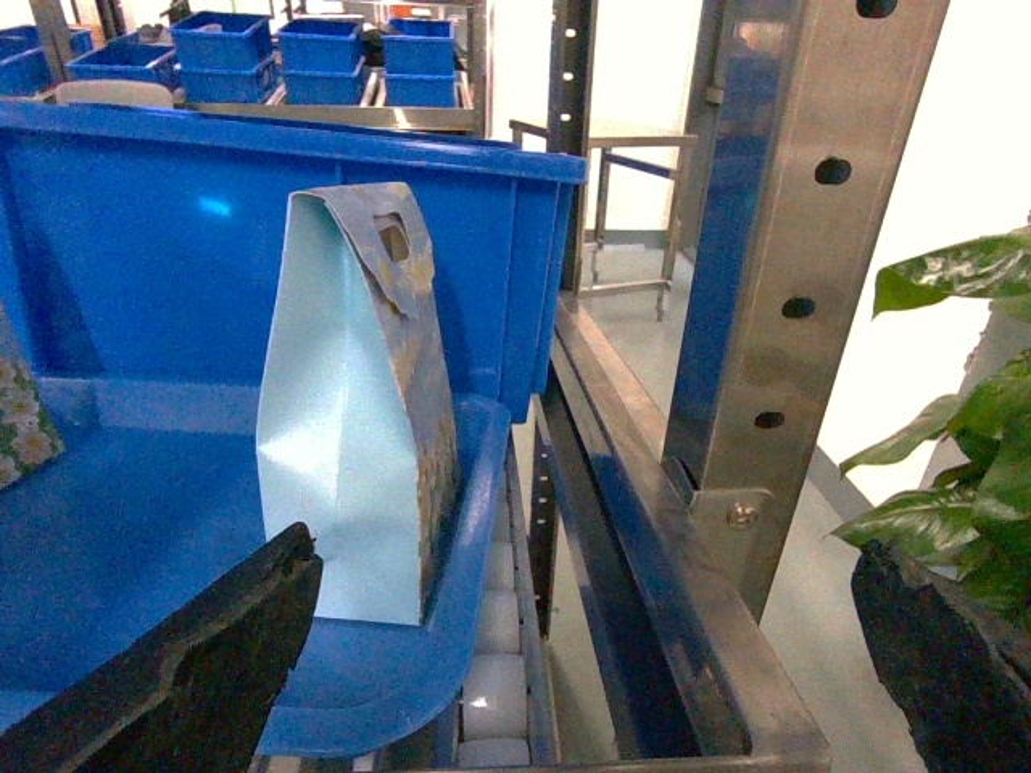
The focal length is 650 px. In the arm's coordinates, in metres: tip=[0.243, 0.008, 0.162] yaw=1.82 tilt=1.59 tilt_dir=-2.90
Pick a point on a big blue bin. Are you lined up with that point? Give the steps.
Big blue bin: pixel (140, 224)
Spot straight below the gripper: below the picture
Gap right in the picture ≈ -0.233 m
Gap up in the picture ≈ 0.292 m
Picture right, in the arm's axes = (cos(yaw), sin(yaw)) = (cos(1.82), sin(1.82)) = (-0.247, 0.969)
Picture up, in the arm's axes = (-sin(yaw), cos(yaw)) = (-0.969, -0.247)
Move = gap right · picture right + gap up · picture up = -0.233 · (-0.247, 0.969) + 0.292 · (-0.969, -0.247) = (-0.225, -0.298) m
Goal = tip + move = (0.243, 0.008) + (-0.225, -0.298) = (0.018, -0.290) m
Distance to move = √((-0.225)² + (-0.298)²) = 0.373 m
Lined up (within 0.02 m)? 0.373 ≥ 0.02, so no
